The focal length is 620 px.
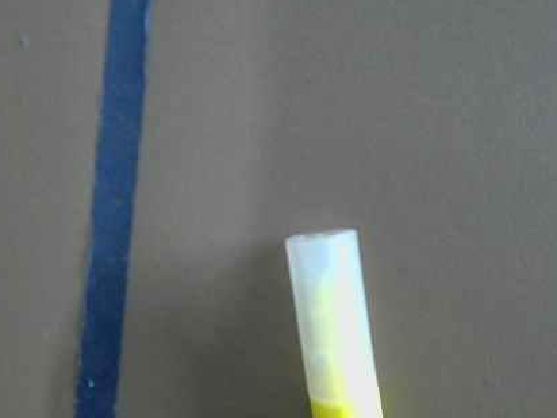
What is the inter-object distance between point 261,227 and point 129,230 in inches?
1.22

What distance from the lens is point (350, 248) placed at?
13.8 centimetres

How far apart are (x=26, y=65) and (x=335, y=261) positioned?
0.276ft

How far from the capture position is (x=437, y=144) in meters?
0.140

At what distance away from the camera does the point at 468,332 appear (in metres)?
0.141

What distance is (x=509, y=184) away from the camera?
0.458 feet

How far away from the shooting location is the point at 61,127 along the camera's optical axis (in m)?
0.146

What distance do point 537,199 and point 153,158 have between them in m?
0.088

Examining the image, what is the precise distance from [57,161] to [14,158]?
1.0cm

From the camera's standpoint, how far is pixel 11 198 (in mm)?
148

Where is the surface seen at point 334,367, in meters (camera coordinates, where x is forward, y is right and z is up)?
(0.130, 0.012, -0.033)

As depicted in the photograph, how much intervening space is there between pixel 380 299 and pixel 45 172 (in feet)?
0.273

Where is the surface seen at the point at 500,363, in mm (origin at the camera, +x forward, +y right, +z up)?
(141, 51, -35)

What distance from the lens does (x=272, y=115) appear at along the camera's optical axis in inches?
5.61

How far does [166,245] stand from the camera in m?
0.146

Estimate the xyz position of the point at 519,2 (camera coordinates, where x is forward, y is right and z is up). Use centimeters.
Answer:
(13.8, 5.3, 4.6)

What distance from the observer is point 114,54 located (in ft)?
0.473
